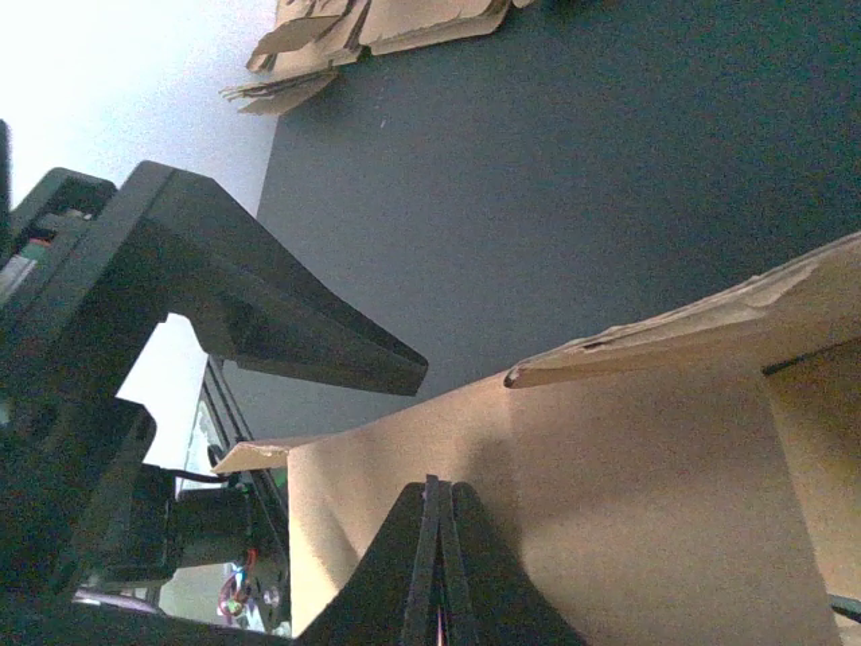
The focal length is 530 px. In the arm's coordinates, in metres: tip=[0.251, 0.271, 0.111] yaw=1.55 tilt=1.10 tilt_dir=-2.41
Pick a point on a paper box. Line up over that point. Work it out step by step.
Paper box: pixel (641, 485)
Spot straight below the gripper: (724, 488)
Gap right in the picture ≈ 0.024 m (measured parallel to the ground, though from here the point appears left of the landing spot)
Gap up in the picture ≈ 0.003 m
Picture right, in the arm's axes = (cos(yaw), sin(yaw)) = (cos(1.55), sin(1.55)) = (0.021, 1.000)
Picture up, in the arm's axes = (-sin(yaw), cos(yaw)) = (-1.000, 0.021)
Move = gap right × picture right + gap up × picture up = 0.024 × (0.021, 1.000) + 0.003 × (-1.000, 0.021) = (-0.002, 0.024) m
Target = tip + move = (0.251, 0.271) + (-0.002, 0.024) = (0.249, 0.295) m
Distance to move = √((-0.002)² + 0.024²) = 0.024 m
Lined up before moving (within 0.02 m)? 0.024 ≥ 0.02, so no
